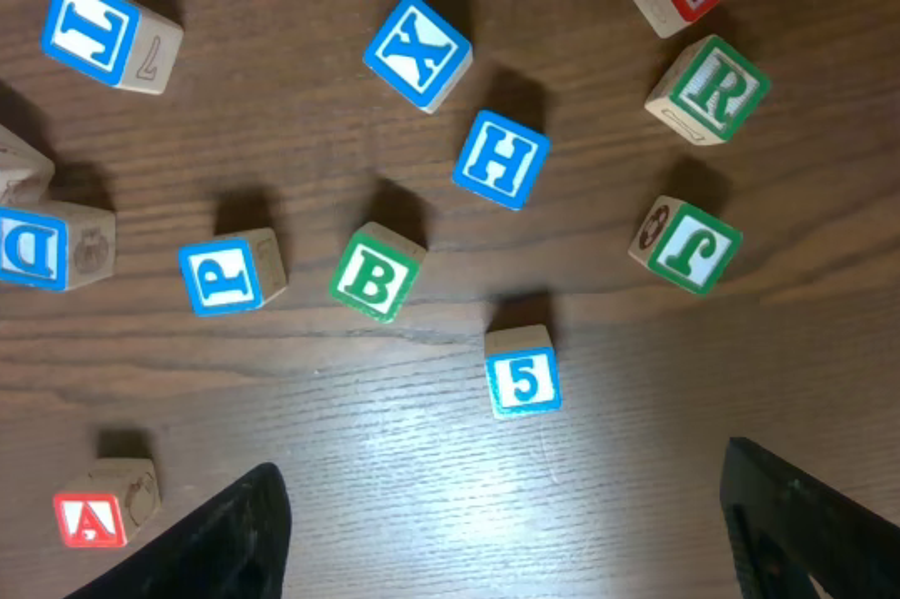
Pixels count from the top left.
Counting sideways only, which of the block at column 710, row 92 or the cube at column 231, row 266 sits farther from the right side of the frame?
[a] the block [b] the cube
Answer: [b] the cube
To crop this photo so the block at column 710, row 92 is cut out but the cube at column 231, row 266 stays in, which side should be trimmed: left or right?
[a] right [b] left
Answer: [a] right
